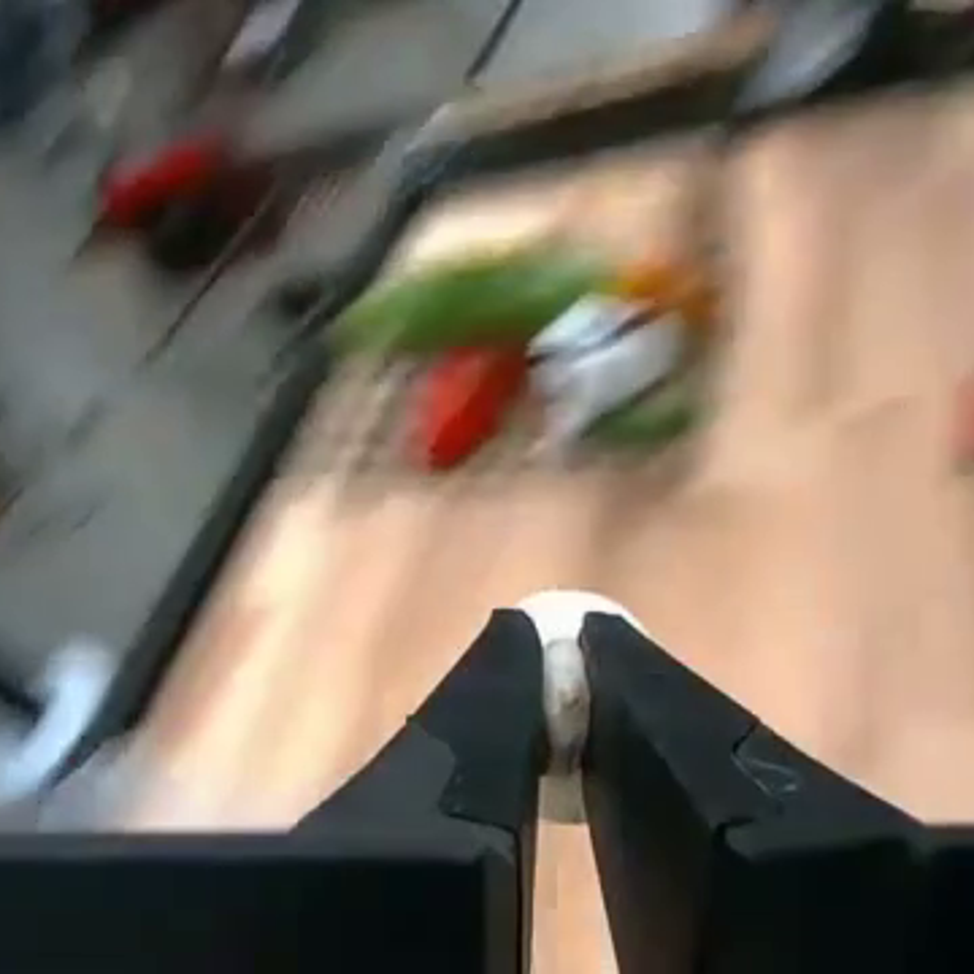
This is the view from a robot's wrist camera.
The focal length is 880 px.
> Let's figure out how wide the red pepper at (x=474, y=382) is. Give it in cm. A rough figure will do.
5
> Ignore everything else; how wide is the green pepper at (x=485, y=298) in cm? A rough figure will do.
5
